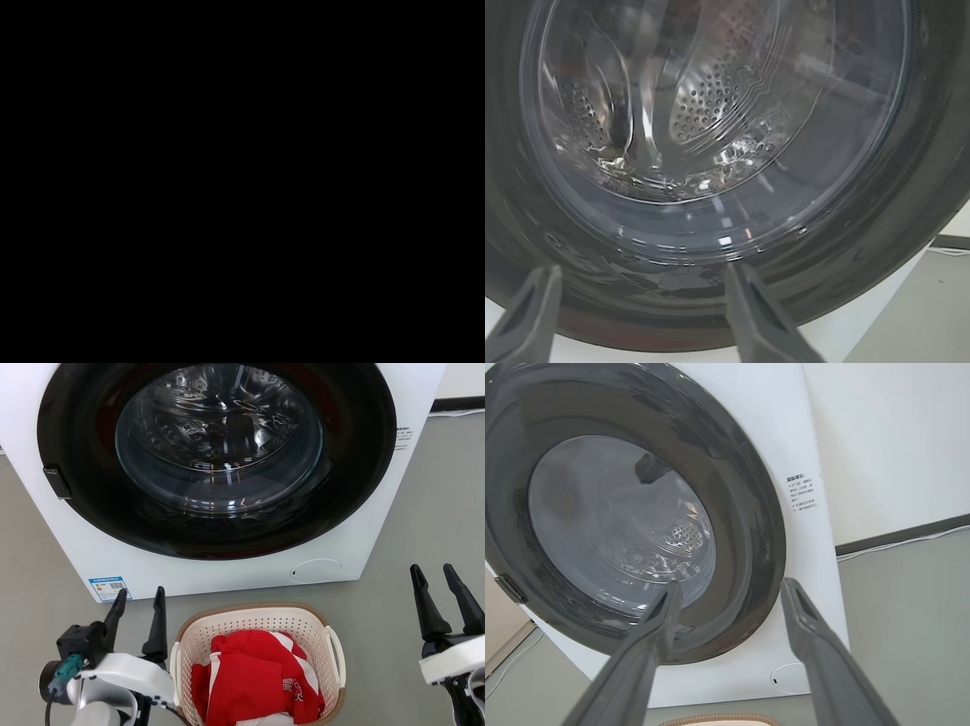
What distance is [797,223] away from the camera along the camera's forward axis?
402 mm

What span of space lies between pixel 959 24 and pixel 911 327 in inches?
29.02

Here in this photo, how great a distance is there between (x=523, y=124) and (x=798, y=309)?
0.307 m

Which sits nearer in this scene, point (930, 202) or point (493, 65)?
point (493, 65)

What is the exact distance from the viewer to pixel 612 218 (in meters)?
0.357

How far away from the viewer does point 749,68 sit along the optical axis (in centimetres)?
35.7

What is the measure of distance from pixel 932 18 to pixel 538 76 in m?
0.283

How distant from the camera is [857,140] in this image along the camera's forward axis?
0.391 metres

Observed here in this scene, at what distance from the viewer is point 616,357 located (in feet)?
1.428

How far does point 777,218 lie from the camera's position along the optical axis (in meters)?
0.403

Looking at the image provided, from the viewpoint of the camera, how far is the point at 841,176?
1.312 feet

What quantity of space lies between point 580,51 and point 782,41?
0.162m

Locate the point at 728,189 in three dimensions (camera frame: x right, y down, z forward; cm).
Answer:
(0.0, 0.8, 40.1)

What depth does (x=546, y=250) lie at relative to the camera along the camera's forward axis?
0.316 m

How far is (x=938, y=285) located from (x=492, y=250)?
3.439 feet

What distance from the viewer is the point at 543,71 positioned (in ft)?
0.909

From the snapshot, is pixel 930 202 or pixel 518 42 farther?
pixel 930 202

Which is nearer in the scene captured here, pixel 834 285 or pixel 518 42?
pixel 518 42

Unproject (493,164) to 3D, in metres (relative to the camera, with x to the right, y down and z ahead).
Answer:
(-0.169, -0.014, 0.274)

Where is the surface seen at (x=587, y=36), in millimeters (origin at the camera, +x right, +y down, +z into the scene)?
(-99, -104, 286)

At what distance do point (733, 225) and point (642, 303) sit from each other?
4.49 inches
